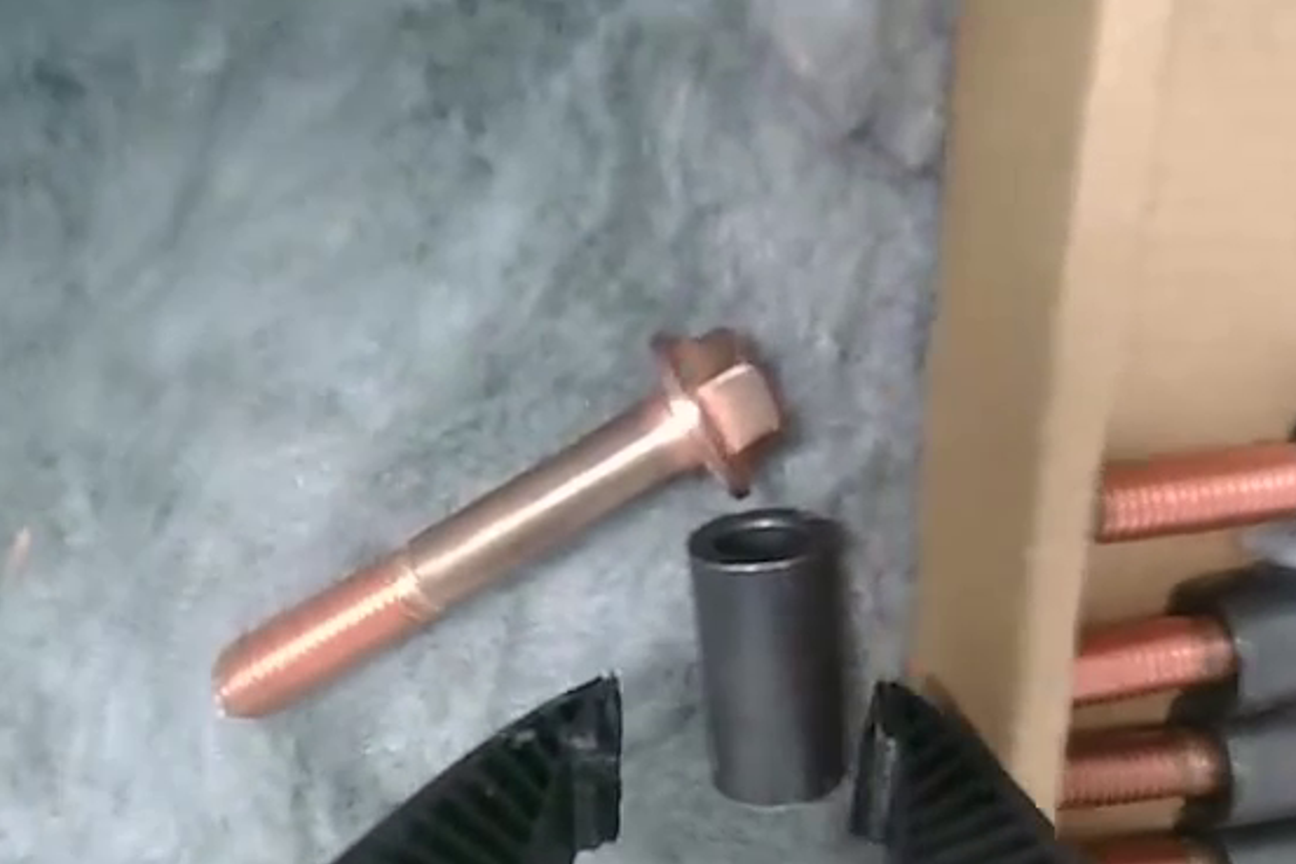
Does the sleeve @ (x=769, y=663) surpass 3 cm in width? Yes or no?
no
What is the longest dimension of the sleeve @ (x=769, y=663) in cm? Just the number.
3.6
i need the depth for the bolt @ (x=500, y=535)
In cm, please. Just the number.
12.1
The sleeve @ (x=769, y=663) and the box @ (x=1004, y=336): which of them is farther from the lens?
sleeve
